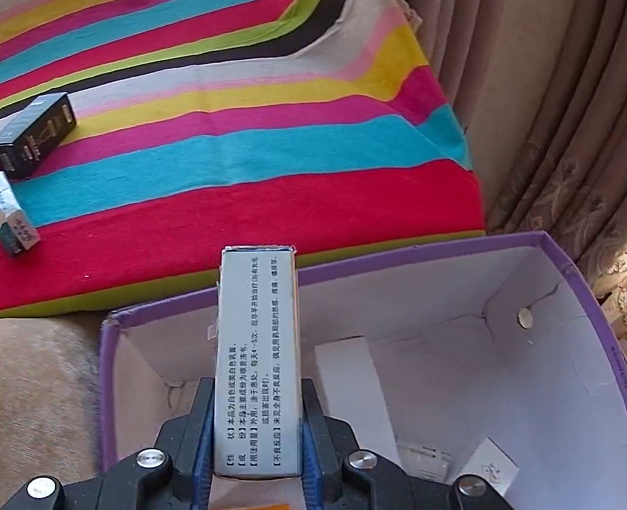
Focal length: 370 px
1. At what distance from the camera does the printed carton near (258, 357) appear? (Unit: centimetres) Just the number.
10.1
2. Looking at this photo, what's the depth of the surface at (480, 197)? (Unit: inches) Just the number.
10.4
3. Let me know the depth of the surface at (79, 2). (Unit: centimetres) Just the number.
41.0
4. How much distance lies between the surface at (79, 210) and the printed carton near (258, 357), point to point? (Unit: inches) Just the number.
7.6
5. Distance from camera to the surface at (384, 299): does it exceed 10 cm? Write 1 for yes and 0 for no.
1
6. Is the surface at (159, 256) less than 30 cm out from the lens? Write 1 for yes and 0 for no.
1
